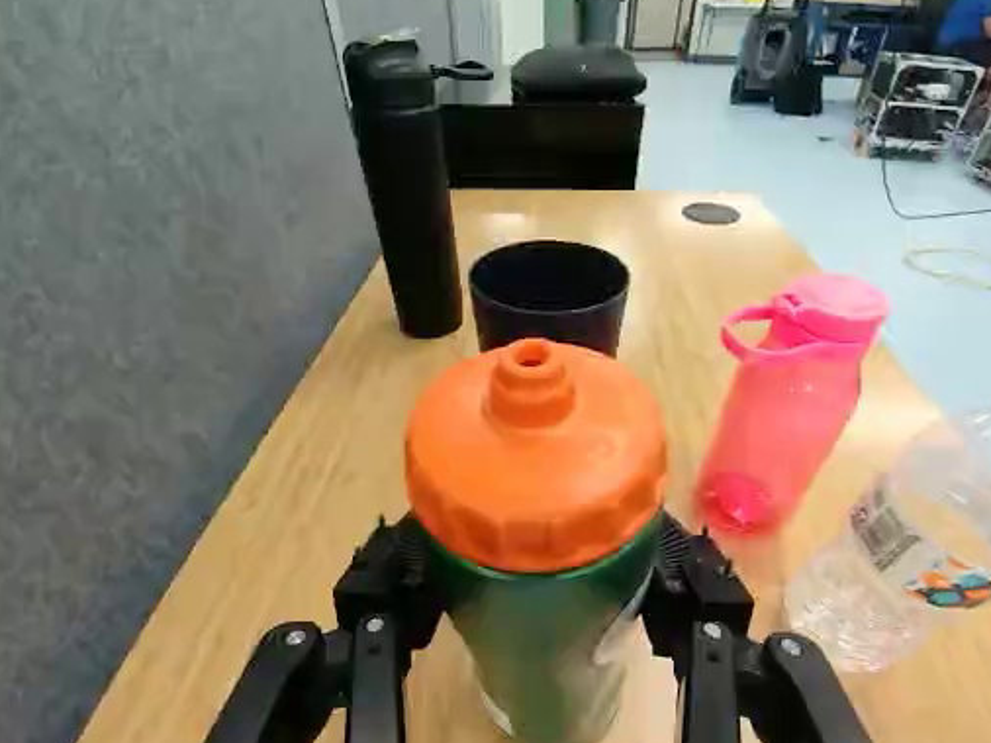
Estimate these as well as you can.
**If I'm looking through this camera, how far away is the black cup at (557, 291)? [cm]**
29.9 cm

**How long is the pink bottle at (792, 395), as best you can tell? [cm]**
17.0 cm

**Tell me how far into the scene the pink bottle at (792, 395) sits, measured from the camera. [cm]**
25.1 cm

